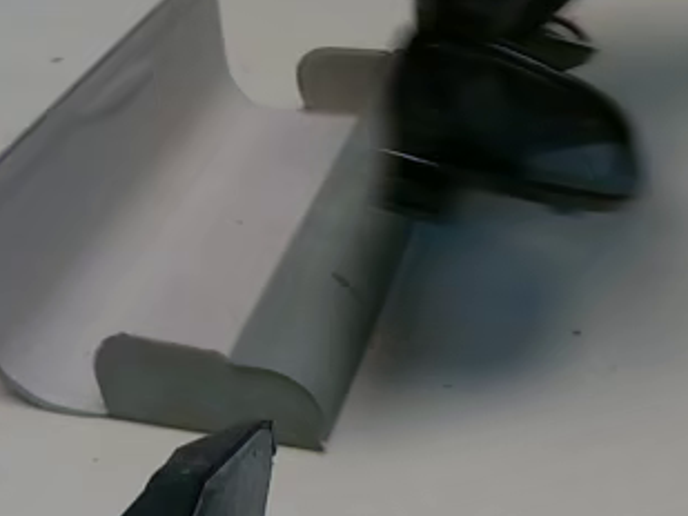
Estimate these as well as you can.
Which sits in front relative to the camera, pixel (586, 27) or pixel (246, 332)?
pixel (246, 332)
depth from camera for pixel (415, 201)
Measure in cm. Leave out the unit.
19
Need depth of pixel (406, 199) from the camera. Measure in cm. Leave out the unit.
19
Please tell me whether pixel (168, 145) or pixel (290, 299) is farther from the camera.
pixel (168, 145)
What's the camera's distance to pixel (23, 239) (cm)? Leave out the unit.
22
